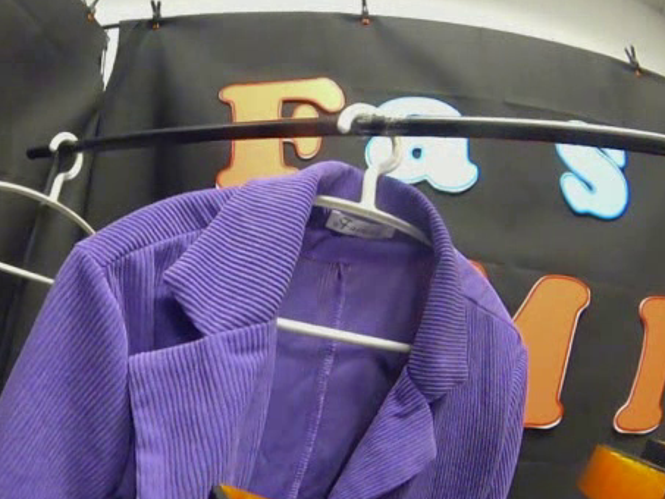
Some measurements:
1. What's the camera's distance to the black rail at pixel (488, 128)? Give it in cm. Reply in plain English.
Close to 33.8 cm.
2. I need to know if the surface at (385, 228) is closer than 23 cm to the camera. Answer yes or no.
No.
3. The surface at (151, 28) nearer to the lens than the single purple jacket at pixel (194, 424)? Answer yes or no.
No.
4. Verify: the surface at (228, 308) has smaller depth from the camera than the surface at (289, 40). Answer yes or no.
Yes.
